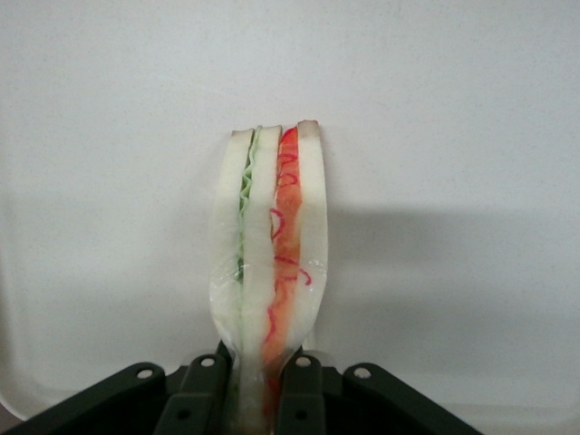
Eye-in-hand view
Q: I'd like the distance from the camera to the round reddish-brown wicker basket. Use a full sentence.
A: No round reddish-brown wicker basket in view, so I can't say.
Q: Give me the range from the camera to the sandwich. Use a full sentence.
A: The distance between the lens and the sandwich is 13.3 centimeters.
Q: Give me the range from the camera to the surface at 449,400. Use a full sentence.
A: Seen from the camera, the surface at 449,400 lies at a depth of 22.3 centimeters.
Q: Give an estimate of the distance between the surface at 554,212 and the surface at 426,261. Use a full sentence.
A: From the surface at 554,212 to the surface at 426,261 it is 7.6 centimeters.
